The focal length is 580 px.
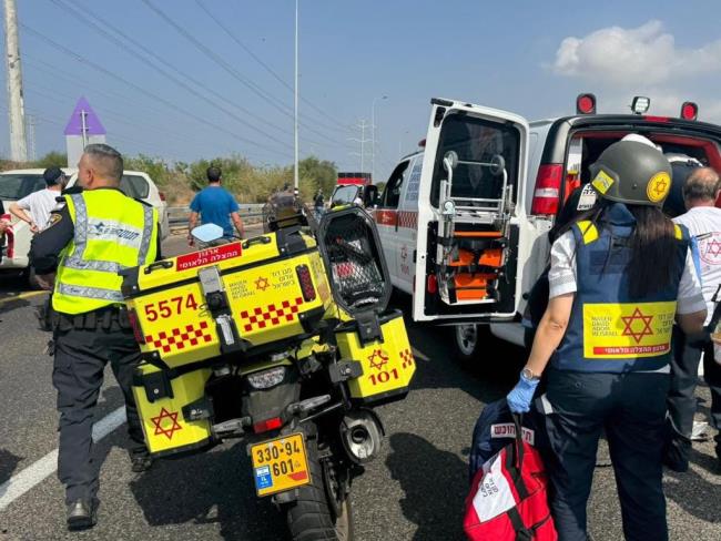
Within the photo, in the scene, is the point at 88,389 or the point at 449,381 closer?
the point at 88,389

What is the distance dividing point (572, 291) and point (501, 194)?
2.57 m

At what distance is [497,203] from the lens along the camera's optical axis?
4602mm

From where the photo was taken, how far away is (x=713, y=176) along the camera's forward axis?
3592 millimetres

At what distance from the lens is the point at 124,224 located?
301 centimetres

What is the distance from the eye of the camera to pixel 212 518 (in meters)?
3.05

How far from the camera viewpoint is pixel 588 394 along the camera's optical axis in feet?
6.99

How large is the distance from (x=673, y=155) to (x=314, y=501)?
446cm

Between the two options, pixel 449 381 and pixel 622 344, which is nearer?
pixel 622 344

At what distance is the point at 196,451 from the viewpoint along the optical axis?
2553 mm

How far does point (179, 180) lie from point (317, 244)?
42363mm

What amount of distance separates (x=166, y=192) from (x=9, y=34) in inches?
909

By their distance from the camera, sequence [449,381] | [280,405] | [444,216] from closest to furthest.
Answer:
[280,405] → [444,216] → [449,381]

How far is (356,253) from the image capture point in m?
2.93

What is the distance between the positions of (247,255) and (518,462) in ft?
4.38

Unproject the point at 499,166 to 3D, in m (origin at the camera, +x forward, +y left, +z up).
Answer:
(4.51, -1.09, 0.81)

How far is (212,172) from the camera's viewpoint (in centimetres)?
766

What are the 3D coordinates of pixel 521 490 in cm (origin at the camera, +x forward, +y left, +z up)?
(221, -62, -84)

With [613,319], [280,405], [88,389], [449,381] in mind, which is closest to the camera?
[613,319]

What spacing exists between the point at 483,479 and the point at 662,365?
82cm

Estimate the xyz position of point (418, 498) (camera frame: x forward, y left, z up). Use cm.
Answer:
(317, -32, -125)

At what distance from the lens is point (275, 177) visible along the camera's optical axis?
46281 millimetres

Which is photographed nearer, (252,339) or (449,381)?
(252,339)
